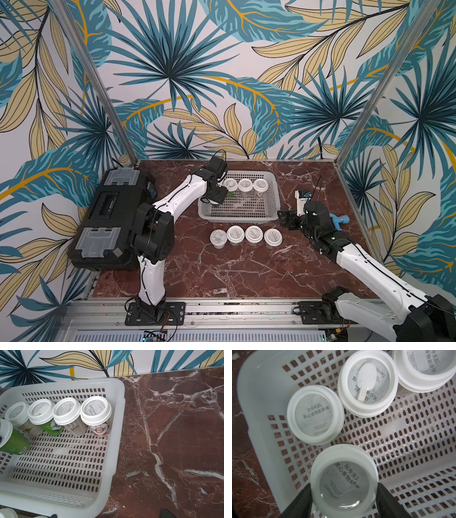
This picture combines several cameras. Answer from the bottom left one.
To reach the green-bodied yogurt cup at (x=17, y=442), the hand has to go left.
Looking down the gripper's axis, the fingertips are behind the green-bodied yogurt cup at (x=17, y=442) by 19.3 centimetres.
